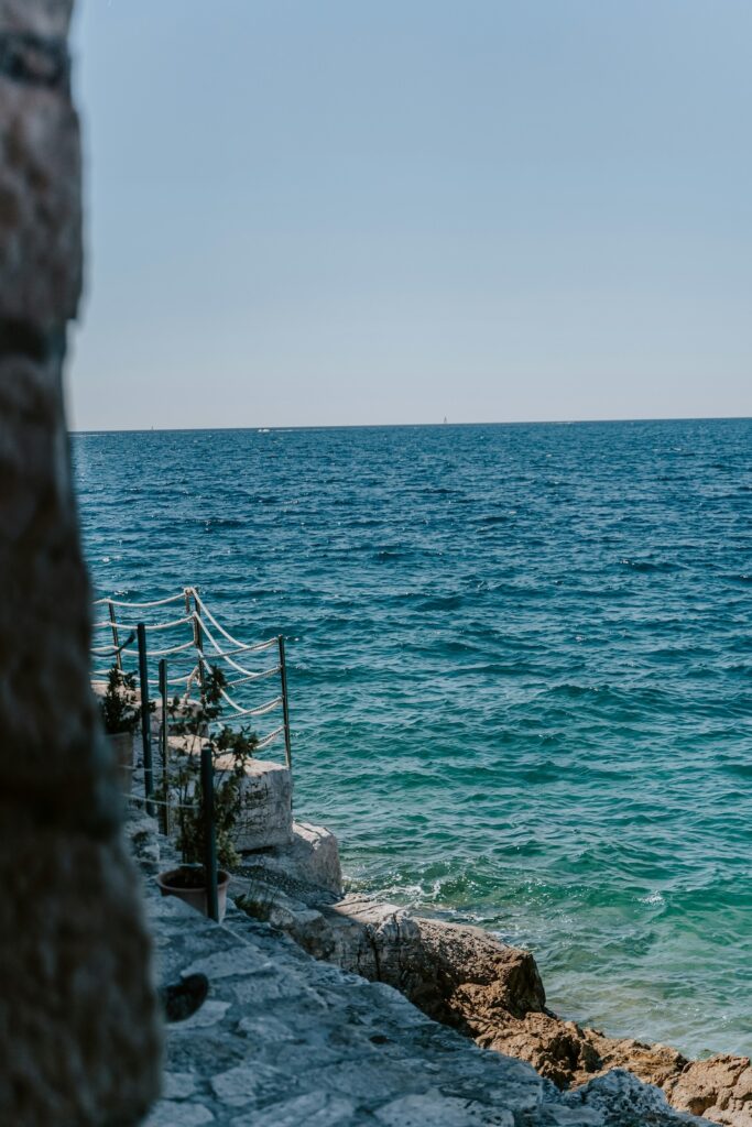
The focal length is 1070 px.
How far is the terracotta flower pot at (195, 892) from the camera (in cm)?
539.1
